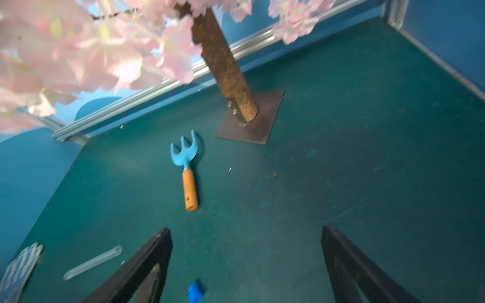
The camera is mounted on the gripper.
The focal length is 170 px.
With the gripper as reference, the square plate at (261, 125) sits to the right.
The forward distance from the fingertips along the gripper's axis to the square plate at (261, 125) is 294 millimeters.
